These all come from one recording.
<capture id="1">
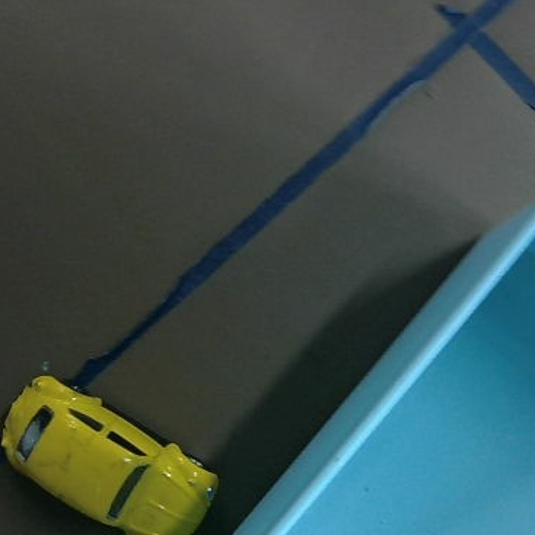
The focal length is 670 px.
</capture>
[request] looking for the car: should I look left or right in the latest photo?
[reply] Left.
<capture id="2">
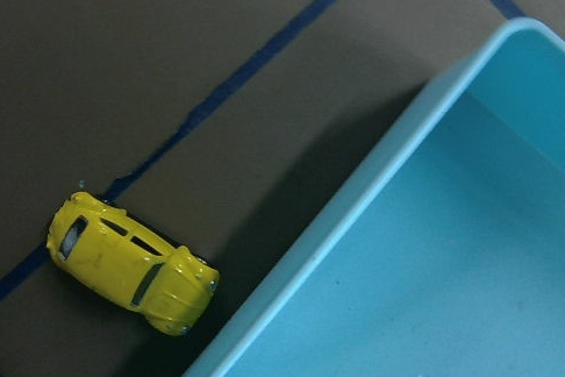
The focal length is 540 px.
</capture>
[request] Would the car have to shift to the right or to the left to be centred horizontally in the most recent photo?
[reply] Right.
